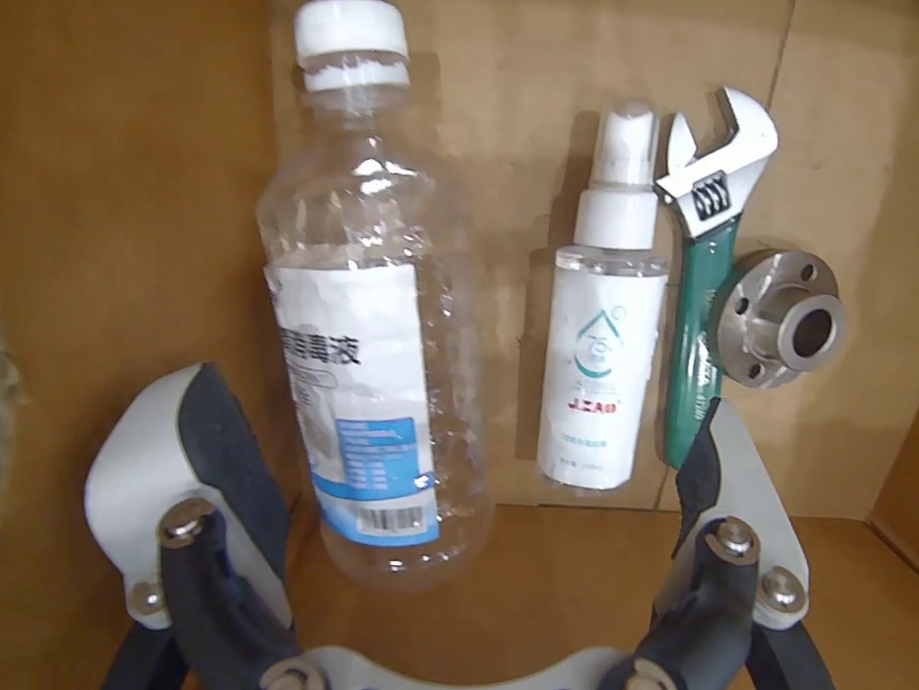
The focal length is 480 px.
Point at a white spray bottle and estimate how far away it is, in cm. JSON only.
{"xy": [609, 281], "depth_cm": 16.5}
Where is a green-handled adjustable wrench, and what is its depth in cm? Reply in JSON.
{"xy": [711, 187], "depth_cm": 17.1}
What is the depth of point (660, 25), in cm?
15.8
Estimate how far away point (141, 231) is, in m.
0.107
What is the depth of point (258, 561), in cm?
8.4
